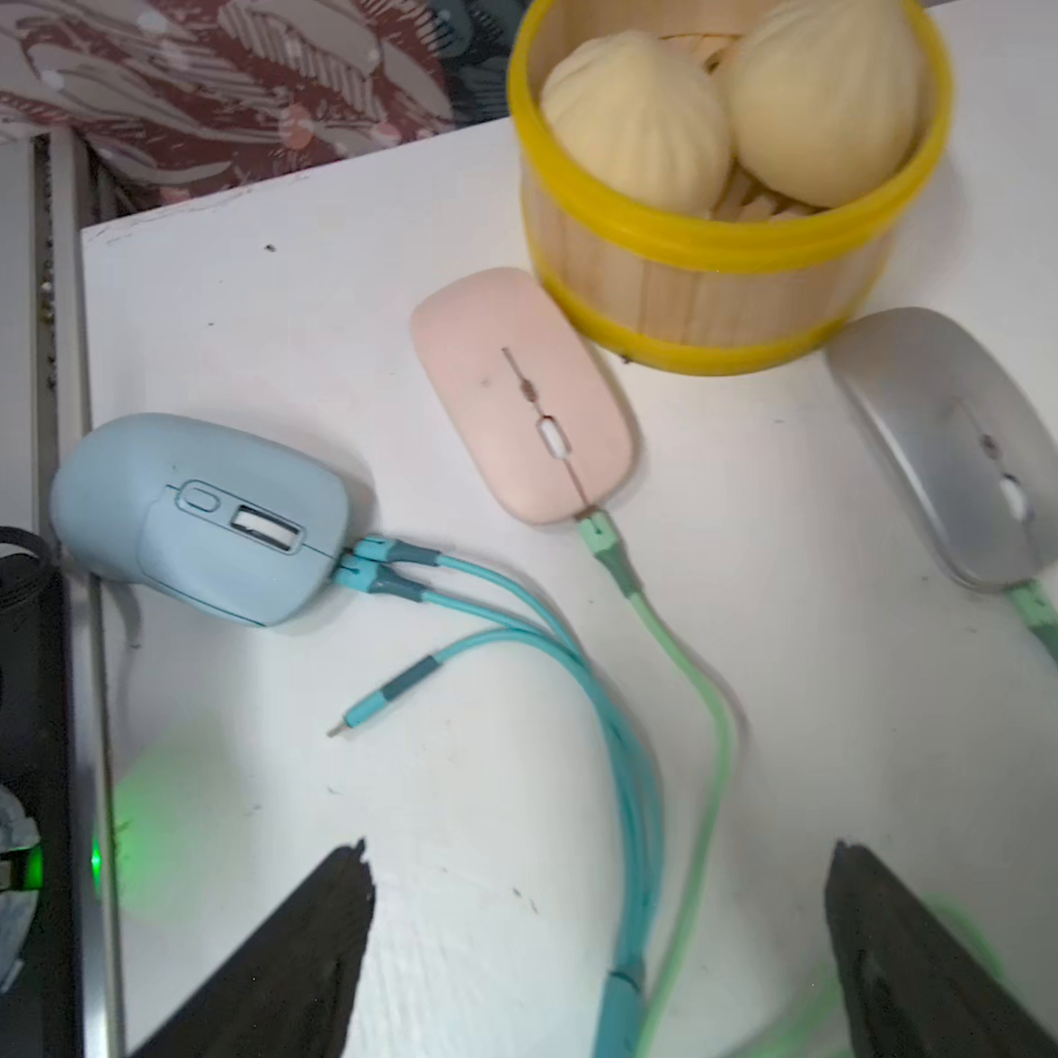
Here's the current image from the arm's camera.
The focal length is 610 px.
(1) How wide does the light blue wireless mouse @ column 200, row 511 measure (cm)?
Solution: 5.8
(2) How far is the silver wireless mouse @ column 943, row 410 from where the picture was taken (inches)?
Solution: 8.8
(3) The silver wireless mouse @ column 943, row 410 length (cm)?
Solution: 10.8
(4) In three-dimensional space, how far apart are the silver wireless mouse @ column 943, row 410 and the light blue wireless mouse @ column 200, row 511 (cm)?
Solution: 26.4
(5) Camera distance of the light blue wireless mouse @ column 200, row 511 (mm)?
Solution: 204
